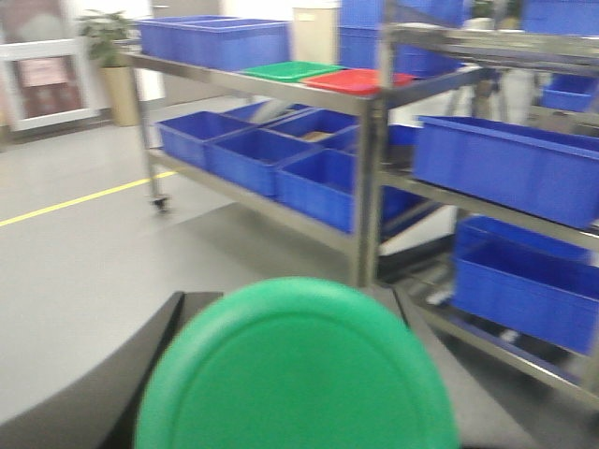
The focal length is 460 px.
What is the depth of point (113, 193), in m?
2.93
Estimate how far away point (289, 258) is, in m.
2.19
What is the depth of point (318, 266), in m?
2.13
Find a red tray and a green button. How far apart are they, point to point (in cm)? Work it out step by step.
Red tray: pixel (357, 81), depth ≈ 144.3 cm
Green button: pixel (295, 375), depth ≈ 7.0 cm
Offset across the image ≈ 45.9 cm
Depth offset = 144.3 − 7.0 = 137.3 cm
Straight-line distance = √(offset across the image² + depth offset²) = √(45.9² + 137.3²) = 144.8 cm
